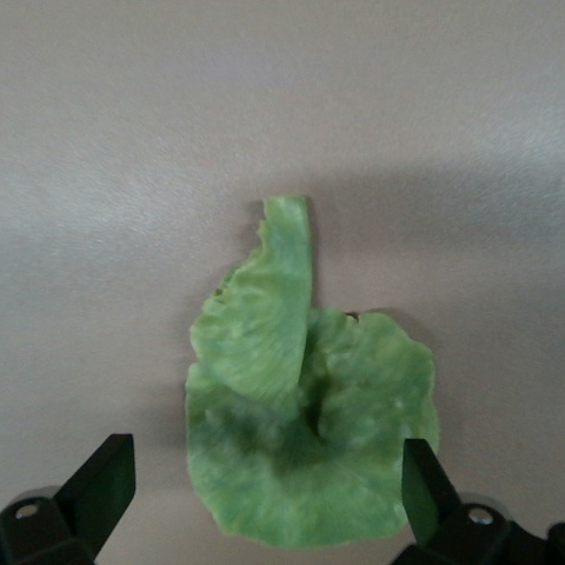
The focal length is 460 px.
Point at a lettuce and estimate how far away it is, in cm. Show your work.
Position in the image: (306, 429)
Edges: (186, 378), (433, 364)
Apparent size = sqrt((433 - 186)**2 + (378 - 364)**2) = 247 px
Real size ~ 9.6 cm
Distance from the camera = focal length * real size / apparent size = 460 * 9.6 / 247 = 17.9 cm
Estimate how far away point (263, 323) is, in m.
0.165
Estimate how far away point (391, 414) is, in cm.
18.0
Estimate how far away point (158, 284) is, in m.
0.175
